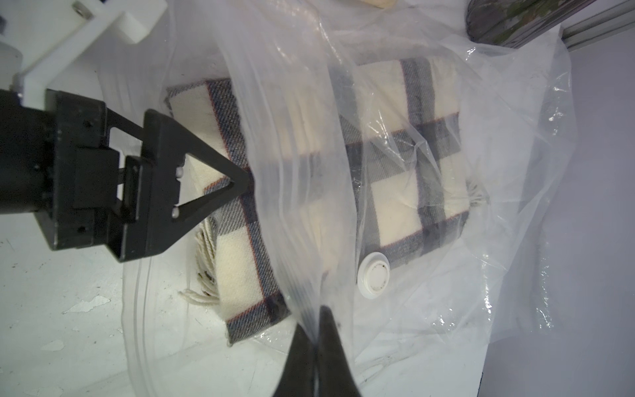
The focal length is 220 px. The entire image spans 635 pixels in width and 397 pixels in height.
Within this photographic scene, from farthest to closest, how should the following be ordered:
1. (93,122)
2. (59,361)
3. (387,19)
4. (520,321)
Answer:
(520,321) > (387,19) > (59,361) > (93,122)

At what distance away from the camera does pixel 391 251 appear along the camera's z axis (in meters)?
0.306

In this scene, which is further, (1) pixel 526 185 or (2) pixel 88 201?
(1) pixel 526 185

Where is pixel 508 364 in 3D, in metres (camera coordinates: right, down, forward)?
(0.396, 0.318, 0.451)

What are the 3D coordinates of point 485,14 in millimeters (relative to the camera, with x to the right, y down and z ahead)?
(253, -250, 327)

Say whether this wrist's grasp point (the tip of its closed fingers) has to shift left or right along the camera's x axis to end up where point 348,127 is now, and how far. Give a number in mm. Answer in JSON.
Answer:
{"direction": "right", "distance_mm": 40}

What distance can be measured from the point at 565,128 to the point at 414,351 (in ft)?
1.630

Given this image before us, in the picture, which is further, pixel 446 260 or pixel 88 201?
pixel 446 260

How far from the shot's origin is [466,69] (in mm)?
349

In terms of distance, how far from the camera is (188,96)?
213 millimetres

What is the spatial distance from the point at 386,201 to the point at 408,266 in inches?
4.47

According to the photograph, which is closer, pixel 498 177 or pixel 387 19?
pixel 387 19

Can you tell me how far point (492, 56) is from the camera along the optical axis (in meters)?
0.368

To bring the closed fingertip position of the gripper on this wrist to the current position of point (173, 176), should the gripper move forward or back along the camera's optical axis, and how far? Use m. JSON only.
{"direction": "forward", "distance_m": 0.036}

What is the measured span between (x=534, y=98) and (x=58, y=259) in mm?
729

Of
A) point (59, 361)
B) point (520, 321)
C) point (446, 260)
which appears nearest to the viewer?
point (59, 361)

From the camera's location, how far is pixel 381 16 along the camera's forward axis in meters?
0.295

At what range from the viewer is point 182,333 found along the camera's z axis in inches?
10.11

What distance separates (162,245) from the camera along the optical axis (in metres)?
0.132

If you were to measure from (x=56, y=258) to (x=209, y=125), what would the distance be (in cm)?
19.6

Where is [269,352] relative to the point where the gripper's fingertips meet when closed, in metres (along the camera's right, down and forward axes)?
(-0.059, 0.140, 0.196)

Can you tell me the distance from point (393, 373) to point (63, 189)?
44.8 centimetres

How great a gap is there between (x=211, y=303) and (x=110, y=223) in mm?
178

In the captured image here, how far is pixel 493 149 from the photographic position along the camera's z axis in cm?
38.9

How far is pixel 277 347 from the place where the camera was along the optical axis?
11.56 inches

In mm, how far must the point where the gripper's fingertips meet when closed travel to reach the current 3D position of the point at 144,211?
105

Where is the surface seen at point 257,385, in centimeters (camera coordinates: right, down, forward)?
(-7.4, 23.0, 29.0)
